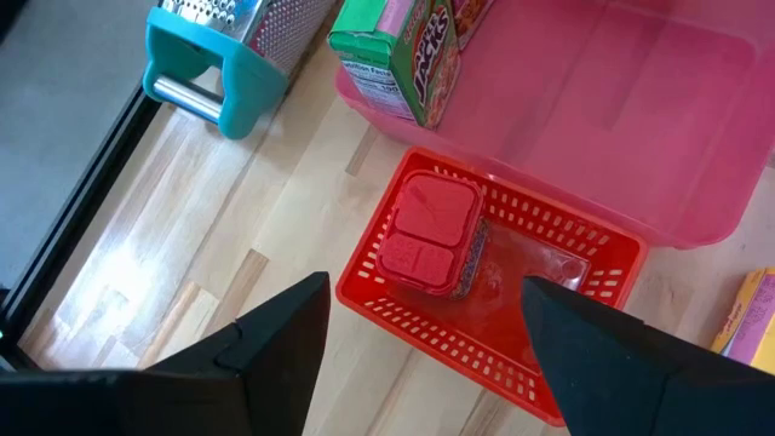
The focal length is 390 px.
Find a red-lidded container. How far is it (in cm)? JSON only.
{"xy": [437, 207], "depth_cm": 21.7}
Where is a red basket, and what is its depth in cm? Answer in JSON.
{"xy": [469, 331], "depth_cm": 27.8}
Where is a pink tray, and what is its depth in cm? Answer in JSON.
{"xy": [612, 107], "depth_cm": 28.7}
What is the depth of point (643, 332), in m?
0.071
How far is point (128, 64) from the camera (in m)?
1.451
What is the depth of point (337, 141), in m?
0.342
